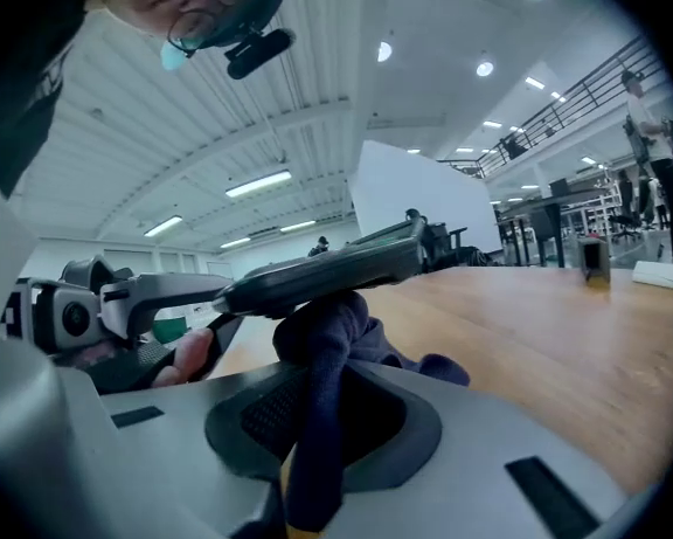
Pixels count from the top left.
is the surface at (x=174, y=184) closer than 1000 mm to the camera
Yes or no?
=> no
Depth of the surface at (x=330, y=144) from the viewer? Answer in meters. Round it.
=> Depth: 2.54 m.
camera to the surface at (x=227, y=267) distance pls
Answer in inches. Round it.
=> Somewhere near 174 in.
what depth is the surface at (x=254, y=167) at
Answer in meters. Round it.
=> The camera is 2.60 m from the surface at (x=254, y=167).
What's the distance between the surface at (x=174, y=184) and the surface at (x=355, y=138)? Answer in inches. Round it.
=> About 118 in.
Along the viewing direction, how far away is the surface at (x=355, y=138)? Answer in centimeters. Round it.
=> Maybe 220 cm.
